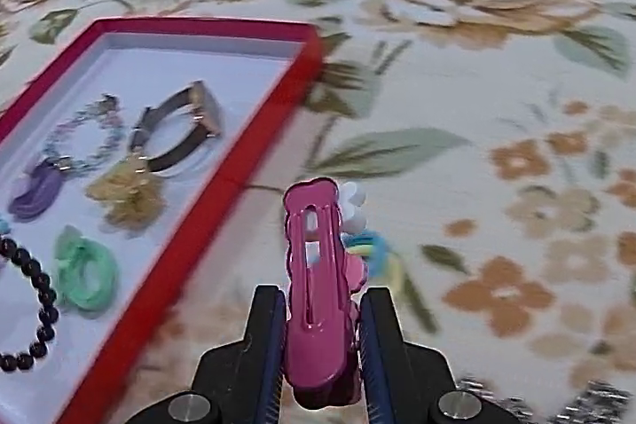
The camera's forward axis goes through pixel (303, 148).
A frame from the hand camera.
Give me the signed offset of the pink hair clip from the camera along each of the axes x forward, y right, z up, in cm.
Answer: (12.0, 0.1, -2.9)
